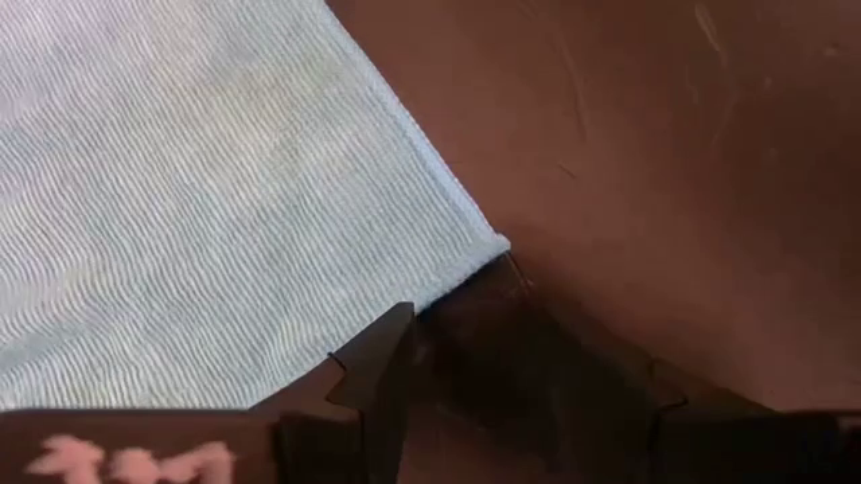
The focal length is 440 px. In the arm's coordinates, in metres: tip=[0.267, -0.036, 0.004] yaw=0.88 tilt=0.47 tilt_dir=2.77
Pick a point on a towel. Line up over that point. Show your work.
Towel: at (237, 206)
Where the gripper would land: (476, 314)
Error right in the image ≈ -0.071 m
Error up in the image ≈ 0.031 m
Image right, in the arm's axes = (cos(yaw), sin(yaw)) = (cos(0.88), sin(0.88)) = (0.637, 0.771)
Image up, in the arm's axes = (-sin(yaw), cos(yaw)) = (-0.771, 0.637)
Move = error right × image right + error up × image up = -0.071 × (0.637, 0.771) + 0.031 × (-0.771, 0.637) = (-0.069, -0.035) m
Goal = tip + move = (0.267, -0.036) + (-0.069, -0.035) = (0.198, -0.071) m
Length of the move = √((-0.069)² + (-0.035)²) = 0.077 m
Lined up before the move (within 0.02 m)? 0.077 ≥ 0.02, so no
